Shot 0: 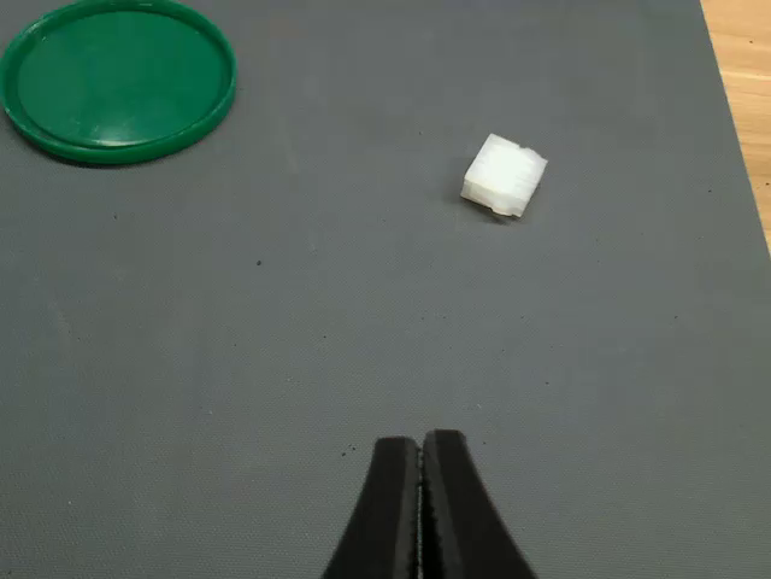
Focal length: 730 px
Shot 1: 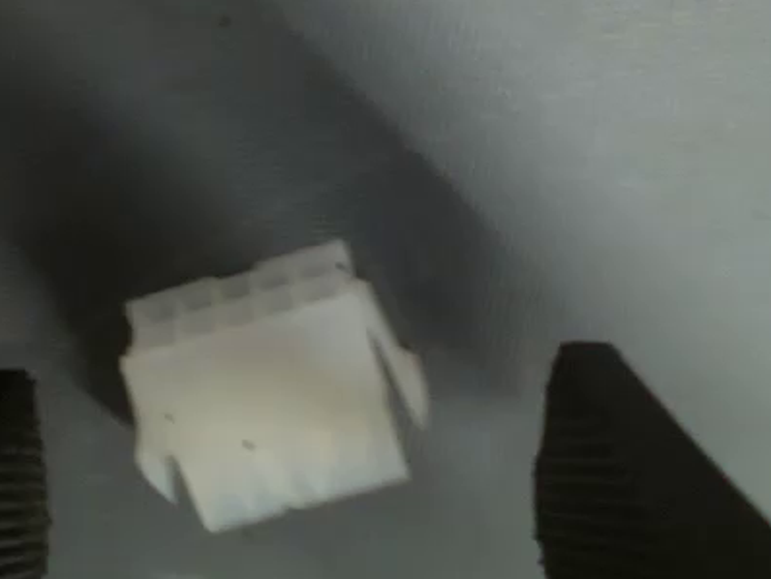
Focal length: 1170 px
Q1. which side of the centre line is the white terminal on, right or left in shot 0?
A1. Right.

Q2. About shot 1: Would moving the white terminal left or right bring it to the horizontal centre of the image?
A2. Right.

